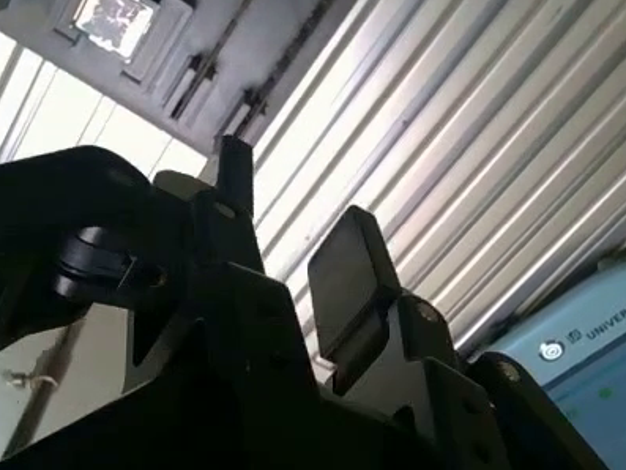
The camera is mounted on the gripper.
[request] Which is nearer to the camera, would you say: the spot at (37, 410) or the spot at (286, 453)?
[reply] The spot at (286, 453).
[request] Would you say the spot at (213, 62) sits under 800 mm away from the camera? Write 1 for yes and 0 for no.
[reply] 1
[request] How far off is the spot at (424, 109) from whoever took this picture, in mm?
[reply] 384 mm.
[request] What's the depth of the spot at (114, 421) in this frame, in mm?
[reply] 70 mm.
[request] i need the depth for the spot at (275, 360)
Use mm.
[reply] 80 mm.
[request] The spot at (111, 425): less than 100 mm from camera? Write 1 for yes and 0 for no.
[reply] 1
